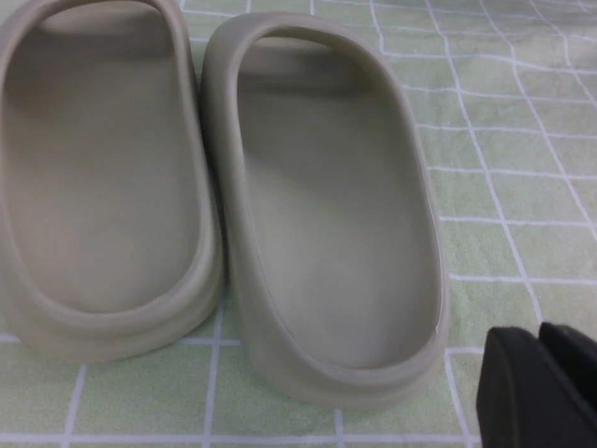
Query: Guess how far the point at [80, 63] is from the lens. In centimetres, please. A rough figure will do.
Result: 31
Query: I want to know how far the point at [386, 241] is from the camera. In centimetres, please. A rough figure will do.
Result: 25
Query: Please compute the straight-line distance between the point at [537, 285] and the point at [204, 41]. In centimetres, please. A rough figure will do.
Result: 26
Query: What's the camera's distance to the point at [125, 311] in centimetres? A rough figure will do.
Result: 20
Query: Figure out whether the point at [519, 35] or the point at [246, 111] is nearer the camera.
Result: point at [246, 111]
